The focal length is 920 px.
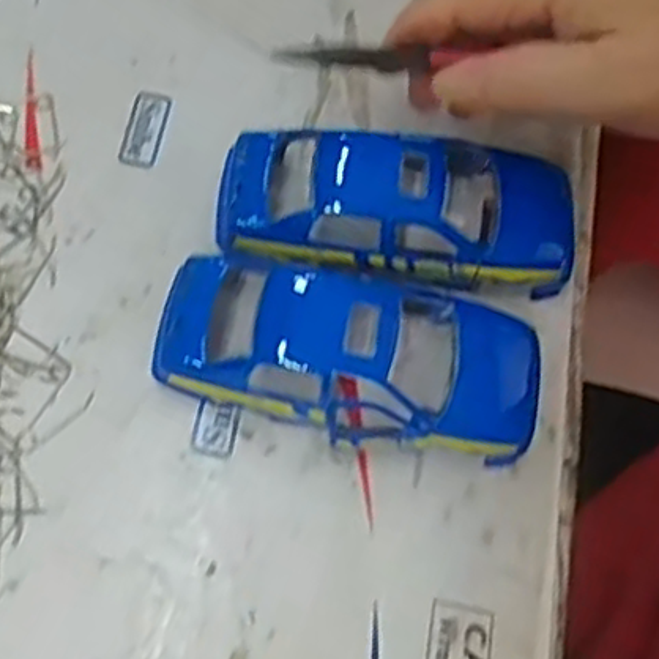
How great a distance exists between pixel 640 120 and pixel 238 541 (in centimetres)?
18.7

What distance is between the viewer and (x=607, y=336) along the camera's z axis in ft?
3.697

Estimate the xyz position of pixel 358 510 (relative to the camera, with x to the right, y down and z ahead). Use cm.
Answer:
(0.9, 5.9, 32.0)

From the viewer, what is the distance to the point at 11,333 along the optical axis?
33.1 cm

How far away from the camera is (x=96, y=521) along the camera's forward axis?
315 millimetres

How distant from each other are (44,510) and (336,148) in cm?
16.0

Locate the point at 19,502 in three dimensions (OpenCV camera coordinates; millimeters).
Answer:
(-104, 57, 313)

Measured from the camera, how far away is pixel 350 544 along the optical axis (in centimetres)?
31.6

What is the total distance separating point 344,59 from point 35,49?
0.146m

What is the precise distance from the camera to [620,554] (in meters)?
0.372

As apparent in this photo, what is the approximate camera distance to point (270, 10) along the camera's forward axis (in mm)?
379

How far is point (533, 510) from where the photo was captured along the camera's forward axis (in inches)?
12.80

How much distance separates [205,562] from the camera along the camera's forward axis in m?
0.313

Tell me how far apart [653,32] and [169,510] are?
21.7 centimetres

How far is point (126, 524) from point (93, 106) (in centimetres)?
16.6

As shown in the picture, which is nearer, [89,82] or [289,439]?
[289,439]

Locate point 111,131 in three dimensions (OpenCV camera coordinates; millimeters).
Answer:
(-89, -80, 361)

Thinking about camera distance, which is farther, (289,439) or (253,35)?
(253,35)

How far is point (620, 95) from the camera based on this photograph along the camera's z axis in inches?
10.93

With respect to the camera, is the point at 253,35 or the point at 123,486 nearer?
the point at 123,486

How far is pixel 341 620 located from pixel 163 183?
0.556 feet
